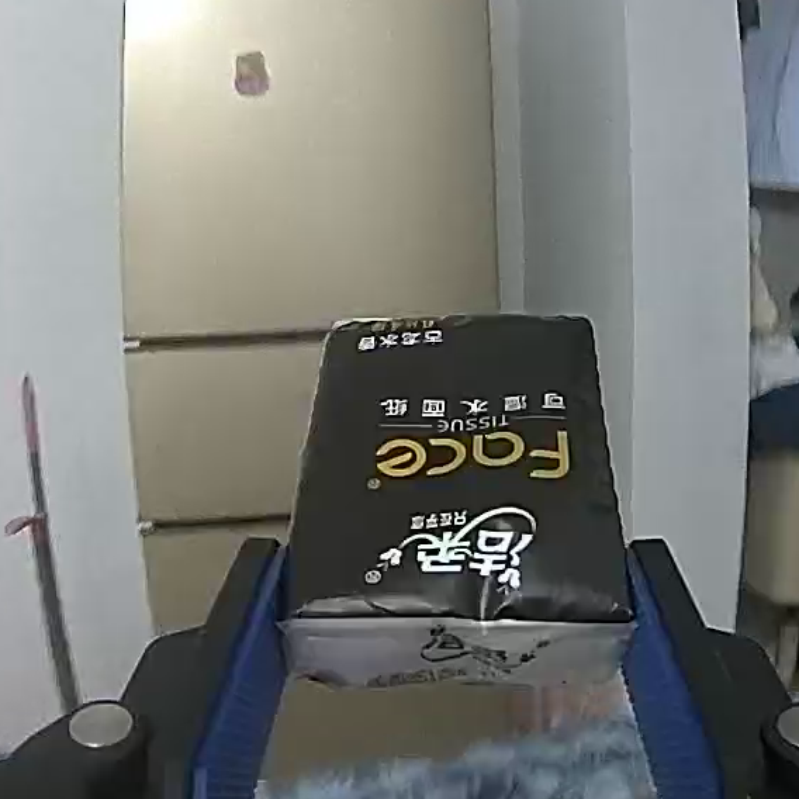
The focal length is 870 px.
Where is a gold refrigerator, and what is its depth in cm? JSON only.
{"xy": [310, 87], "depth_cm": 112.7}
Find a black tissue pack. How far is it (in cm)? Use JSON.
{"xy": [457, 545], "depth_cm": 11.0}
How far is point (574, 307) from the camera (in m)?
1.59
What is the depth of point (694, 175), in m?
1.40
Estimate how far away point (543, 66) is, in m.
1.65
